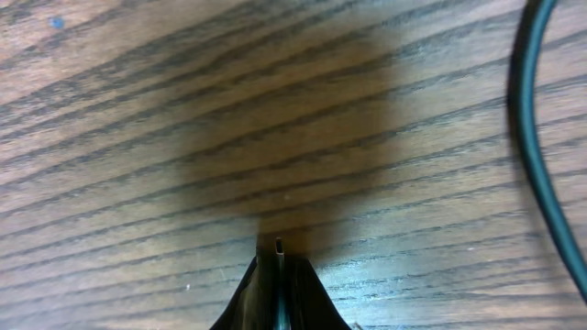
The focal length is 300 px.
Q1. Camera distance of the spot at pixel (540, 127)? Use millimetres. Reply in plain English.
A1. That's 78 millimeters.

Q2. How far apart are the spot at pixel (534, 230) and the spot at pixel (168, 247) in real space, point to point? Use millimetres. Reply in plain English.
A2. It comes to 114 millimeters.

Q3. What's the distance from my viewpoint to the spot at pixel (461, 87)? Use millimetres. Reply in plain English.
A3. 76 millimeters, roughly.

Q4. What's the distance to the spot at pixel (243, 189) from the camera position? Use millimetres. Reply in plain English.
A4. 90 millimeters from the camera.

